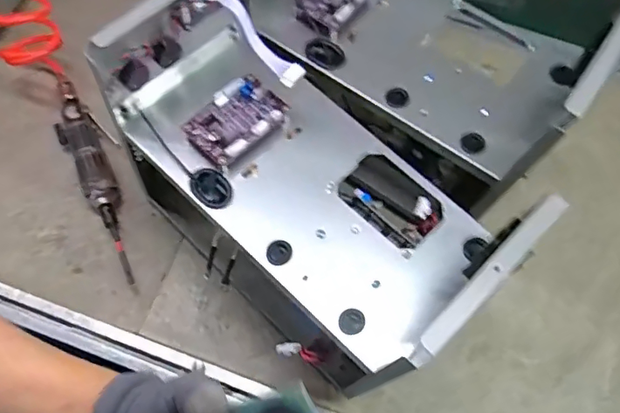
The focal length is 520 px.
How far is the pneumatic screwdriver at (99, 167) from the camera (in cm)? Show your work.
Edges: (59, 74), (135, 286)
True span across the line of sight ≈ 29.4 cm
Span in the image = √((135 − 59)² + (286 − 74)²) = 225 px
Distance = focal length × true span / span in the image = 520 × 29.4 / 225 = 67.9 cm
